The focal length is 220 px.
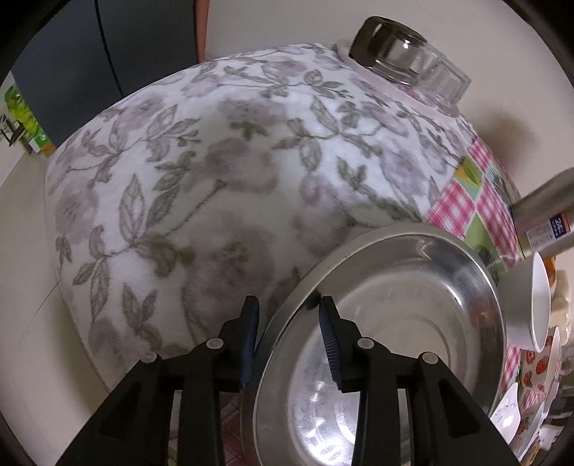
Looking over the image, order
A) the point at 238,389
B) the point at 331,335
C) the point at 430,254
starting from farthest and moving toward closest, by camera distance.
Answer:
the point at 430,254
the point at 331,335
the point at 238,389

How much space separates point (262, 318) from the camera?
130mm

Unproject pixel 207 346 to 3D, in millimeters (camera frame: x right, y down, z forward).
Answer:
(-30, 38, 75)

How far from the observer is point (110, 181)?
5.54 inches

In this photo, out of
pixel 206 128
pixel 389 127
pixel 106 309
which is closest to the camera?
pixel 106 309

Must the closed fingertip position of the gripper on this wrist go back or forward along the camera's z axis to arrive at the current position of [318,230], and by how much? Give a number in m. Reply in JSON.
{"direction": "forward", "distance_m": 0.023}

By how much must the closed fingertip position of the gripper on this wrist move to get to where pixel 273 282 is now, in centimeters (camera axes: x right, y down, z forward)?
(-0.8, -1.2, 0.7)

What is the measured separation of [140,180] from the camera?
0.476ft

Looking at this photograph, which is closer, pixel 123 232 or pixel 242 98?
pixel 123 232

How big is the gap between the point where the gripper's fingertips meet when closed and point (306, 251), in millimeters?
39

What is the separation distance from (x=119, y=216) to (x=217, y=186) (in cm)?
8.3

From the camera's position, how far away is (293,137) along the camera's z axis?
7.04 inches

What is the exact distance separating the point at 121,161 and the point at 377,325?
0.824ft

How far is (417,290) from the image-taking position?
14.6 centimetres

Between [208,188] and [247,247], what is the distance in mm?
55

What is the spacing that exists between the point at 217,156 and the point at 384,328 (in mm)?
181

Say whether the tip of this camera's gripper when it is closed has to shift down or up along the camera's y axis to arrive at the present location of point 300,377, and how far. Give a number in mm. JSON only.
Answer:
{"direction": "down", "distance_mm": 44}

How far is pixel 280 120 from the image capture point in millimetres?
184

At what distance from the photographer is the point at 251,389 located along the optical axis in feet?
0.296

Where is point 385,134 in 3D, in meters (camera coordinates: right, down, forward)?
(0.111, -0.125, 0.204)

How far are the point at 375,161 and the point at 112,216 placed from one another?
23.4cm

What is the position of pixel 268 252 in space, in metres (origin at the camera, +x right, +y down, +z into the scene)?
(-0.011, 0.004, 0.143)

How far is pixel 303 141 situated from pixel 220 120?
80 millimetres

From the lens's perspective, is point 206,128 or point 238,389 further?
point 206,128

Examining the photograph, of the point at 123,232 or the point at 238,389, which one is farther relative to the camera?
the point at 123,232

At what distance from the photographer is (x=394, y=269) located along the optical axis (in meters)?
0.142

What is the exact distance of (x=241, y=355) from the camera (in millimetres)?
75
